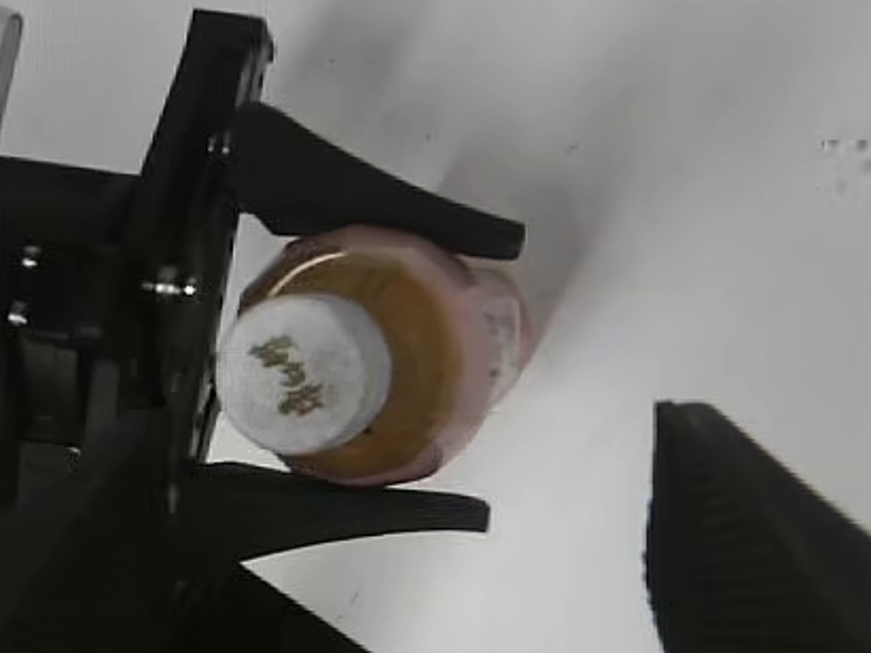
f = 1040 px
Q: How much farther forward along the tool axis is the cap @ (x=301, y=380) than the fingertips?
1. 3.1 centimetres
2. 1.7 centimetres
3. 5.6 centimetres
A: 3
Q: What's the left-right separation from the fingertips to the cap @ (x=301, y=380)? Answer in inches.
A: Left 0.7 inches.
